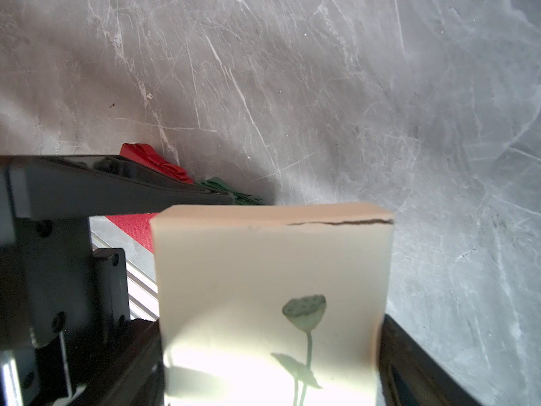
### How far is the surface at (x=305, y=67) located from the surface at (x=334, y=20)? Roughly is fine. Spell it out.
Four centimetres.

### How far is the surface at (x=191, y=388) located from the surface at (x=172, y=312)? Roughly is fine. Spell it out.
Three centimetres.

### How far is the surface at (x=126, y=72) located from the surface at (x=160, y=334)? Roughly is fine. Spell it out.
Twenty-nine centimetres.

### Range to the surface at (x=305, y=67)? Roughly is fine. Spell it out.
Twenty-two centimetres.

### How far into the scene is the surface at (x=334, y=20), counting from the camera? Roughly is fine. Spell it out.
Twenty centimetres.

